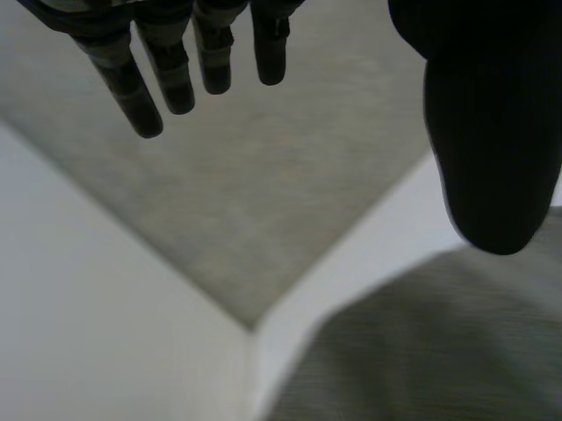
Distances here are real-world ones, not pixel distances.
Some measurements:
range point <37, 33> to point <341, 20>	0.464 m
range point <298, 233> to point <259, 404>	0.278 m
range point <4, 89> to point <155, 86>	0.229 m
more distant: point <298, 233> or point <259, 404>	Point <298, 233>
camera-to-point <341, 20> distance	0.543 m
point <37, 33> depth	0.515 m
measured depth of point <175, 167>	0.568 m
point <155, 86> z-depth	0.539 m
